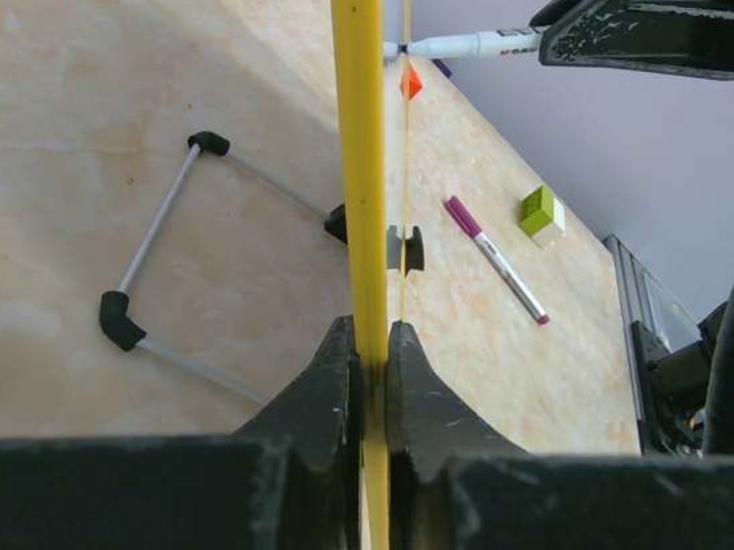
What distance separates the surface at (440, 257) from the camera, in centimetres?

The depth is 46.4 cm.

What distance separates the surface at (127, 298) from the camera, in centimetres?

The depth is 24.6 cm.

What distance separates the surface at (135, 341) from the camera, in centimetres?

The depth is 23.7 cm.

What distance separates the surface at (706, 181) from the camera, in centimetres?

The depth is 79.3 cm.

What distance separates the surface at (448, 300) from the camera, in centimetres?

The depth is 43.5 cm.

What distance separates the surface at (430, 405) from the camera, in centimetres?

The depth is 9.1 cm.

